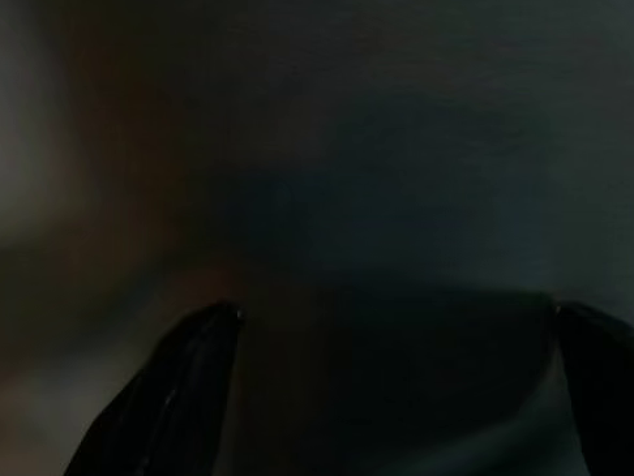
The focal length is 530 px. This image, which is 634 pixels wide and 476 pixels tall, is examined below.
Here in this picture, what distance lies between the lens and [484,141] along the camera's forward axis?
100 millimetres

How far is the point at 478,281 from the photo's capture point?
104 mm

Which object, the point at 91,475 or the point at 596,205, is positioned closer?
the point at 91,475

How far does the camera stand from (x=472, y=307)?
0.330 feet

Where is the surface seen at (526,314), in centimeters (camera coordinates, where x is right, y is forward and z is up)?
(4.1, 10.1, -1.5)

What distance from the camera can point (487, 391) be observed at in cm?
10.4

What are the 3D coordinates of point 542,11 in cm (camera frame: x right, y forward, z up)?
(4.2, 9.9, 4.3)

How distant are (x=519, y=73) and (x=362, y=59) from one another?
3.0 centimetres

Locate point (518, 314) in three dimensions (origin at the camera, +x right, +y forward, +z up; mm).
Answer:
(40, 101, -15)

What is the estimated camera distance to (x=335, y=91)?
94 millimetres

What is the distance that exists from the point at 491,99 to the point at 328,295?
48mm

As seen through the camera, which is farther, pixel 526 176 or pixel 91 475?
pixel 526 176

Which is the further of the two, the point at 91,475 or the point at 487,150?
the point at 487,150

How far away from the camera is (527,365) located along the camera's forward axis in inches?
4.03

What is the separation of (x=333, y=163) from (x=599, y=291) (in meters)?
0.06

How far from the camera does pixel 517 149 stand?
0.10 metres

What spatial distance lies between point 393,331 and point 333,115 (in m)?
0.04

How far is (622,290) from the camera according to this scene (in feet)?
0.36

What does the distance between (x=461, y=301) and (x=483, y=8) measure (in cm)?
5.5

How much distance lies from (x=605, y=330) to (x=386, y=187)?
4.7cm

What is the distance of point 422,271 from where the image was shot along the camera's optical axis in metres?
0.11
